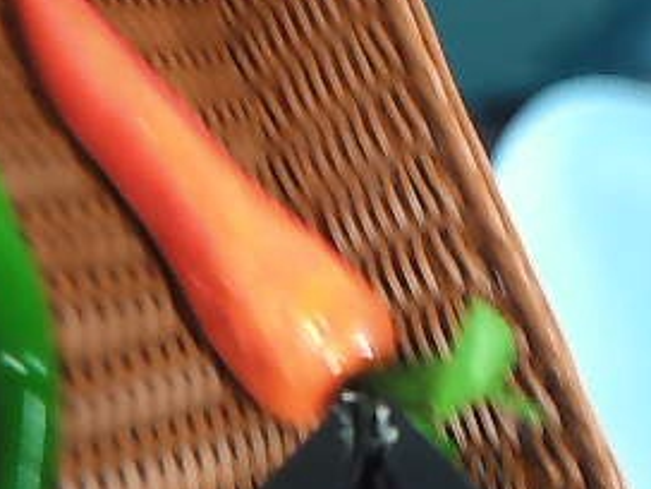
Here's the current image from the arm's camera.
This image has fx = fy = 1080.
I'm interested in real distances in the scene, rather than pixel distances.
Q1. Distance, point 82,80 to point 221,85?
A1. 0.059 metres

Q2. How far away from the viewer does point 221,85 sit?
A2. 0.332 metres

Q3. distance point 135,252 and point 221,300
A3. 0.036 metres

